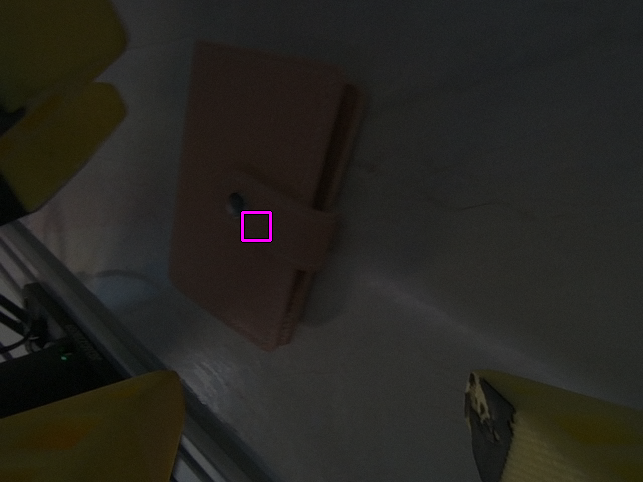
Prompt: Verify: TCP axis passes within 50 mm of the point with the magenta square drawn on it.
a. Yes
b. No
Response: a

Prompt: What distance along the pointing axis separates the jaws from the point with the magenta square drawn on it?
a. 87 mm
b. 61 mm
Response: b

